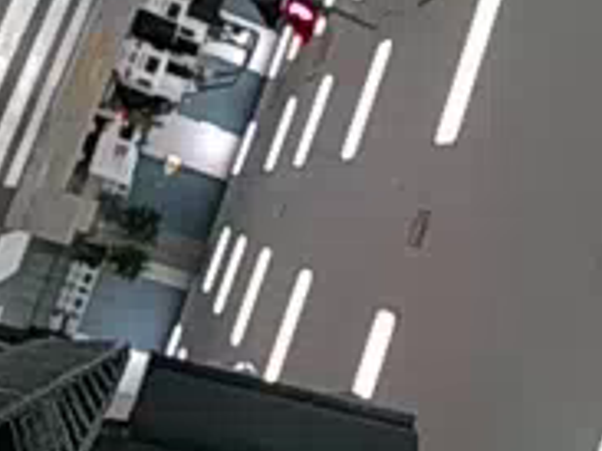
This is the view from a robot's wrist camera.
The camera's distance to the surface at [439, 139] comes out to 4.69 m.
The straight-line distance between the surface at [544, 360] and the surface at [156, 235] is 10.83 m.
Comparing the surface at [426, 344] and the surface at [554, 120], the smaller distance from the camera belongs to the surface at [554, 120].
The distance from the camera to the surface at [143, 235] is 13.01 m.
As far as I can tell, the surface at [544, 360] is 2.84 m from the camera.
The surface at [574, 172] has a depth from the camera of 3.02 m.
The picture puts the surface at [156, 235] at a depth of 13.09 m.
